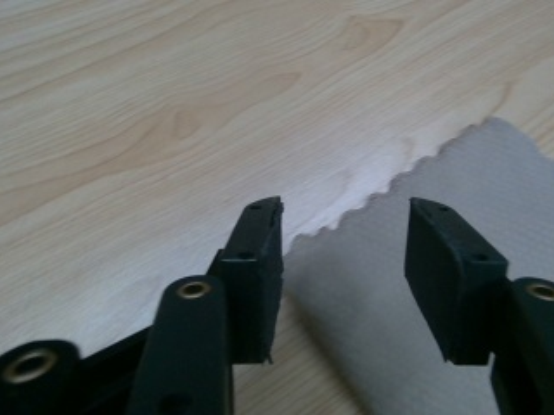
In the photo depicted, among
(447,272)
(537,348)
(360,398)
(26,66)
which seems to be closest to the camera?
(537,348)

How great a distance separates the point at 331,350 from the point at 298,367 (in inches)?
0.48

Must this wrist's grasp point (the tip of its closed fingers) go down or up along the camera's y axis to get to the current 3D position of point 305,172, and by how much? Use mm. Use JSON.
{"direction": "up", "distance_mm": 21}

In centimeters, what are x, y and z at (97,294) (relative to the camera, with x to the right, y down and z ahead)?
(-6.2, 3.0, 13.5)

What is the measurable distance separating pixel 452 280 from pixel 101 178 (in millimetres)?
136

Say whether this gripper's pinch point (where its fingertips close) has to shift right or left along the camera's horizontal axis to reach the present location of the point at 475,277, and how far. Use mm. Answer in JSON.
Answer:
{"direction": "right", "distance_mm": 18}

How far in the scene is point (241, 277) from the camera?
2.91 inches

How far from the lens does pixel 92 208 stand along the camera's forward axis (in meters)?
0.149

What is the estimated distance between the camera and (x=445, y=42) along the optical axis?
0.185 metres

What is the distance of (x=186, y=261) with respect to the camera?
0.139m

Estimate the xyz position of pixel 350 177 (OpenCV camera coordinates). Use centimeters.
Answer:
(3.0, -1.2, 15.2)

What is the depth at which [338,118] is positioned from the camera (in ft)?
0.542

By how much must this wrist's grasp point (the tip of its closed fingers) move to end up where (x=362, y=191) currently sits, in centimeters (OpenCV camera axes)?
(1.5, -1.3, 3.8)

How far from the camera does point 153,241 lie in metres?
0.143

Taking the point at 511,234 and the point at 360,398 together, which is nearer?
the point at 360,398

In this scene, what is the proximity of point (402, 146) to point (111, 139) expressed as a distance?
0.123m

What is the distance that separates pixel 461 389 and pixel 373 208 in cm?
6.9

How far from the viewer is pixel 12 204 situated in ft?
0.494

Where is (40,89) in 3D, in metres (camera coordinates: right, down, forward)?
(-0.105, -0.053, 0.176)

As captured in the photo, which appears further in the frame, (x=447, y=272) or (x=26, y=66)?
(x=26, y=66)

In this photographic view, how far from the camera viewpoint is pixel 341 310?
12.9 cm

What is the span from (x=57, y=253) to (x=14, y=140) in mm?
58

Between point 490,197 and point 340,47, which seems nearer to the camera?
point 490,197

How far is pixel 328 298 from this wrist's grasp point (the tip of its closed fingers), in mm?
32

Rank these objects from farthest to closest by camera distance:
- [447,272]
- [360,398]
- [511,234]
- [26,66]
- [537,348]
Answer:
1. [26,66]
2. [511,234]
3. [360,398]
4. [447,272]
5. [537,348]

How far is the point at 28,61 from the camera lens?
0.600 feet
